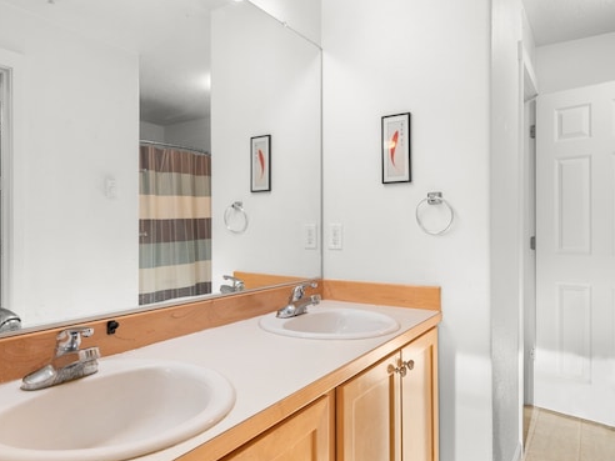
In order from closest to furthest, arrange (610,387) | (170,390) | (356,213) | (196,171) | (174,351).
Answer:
(170,390)
(174,351)
(196,171)
(356,213)
(610,387)

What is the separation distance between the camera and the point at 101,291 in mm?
1139

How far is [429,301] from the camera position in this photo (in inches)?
66.6

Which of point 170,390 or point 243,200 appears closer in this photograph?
point 170,390

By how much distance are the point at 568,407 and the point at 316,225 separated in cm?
205

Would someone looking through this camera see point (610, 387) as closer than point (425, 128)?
No

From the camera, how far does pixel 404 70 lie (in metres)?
1.77

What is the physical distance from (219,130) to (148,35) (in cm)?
39

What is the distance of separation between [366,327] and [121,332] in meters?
0.87

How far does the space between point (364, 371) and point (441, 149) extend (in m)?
0.94

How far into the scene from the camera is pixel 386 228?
1.82 metres

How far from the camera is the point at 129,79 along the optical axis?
122 centimetres

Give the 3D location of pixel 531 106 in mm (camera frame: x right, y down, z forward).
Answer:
(1460, -806, 2911)

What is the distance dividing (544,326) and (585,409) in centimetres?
51

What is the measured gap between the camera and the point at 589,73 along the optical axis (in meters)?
2.83

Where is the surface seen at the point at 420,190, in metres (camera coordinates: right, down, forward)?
(0.44, -0.16, 1.74)

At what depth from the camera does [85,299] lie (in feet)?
3.60

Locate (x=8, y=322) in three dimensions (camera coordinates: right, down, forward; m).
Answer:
(-0.65, 0.20, 0.93)

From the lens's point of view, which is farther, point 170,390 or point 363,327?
point 363,327

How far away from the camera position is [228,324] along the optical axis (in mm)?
1475

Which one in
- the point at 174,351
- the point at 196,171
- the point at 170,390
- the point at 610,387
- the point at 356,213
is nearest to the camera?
the point at 170,390

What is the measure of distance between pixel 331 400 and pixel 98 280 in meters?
0.67

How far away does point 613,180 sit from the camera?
2.59m
